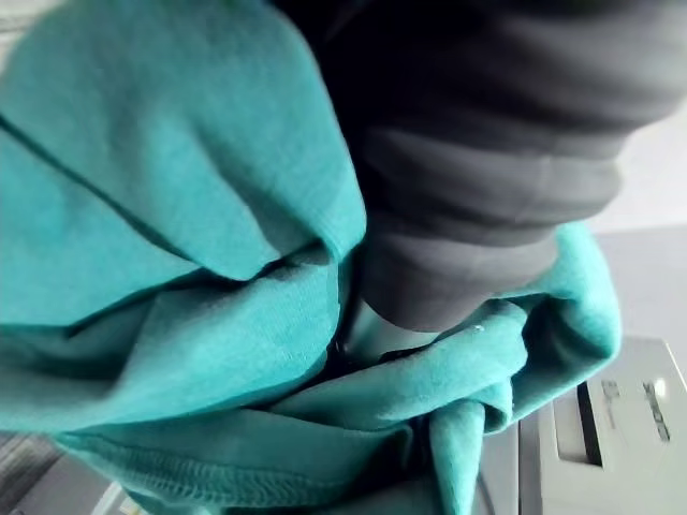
The distance from the camera to the surface at <428, 174> comes out to 6.1 centimeters.
As far as I can tell, the surface at <297, 313> is 6.4 centimeters from the camera.
The surface at <126, 471> appears at a camera distance of 7.6 centimeters.
From the viewpoint of this photo, the surface at <447, 295> is 7.1 centimeters away.
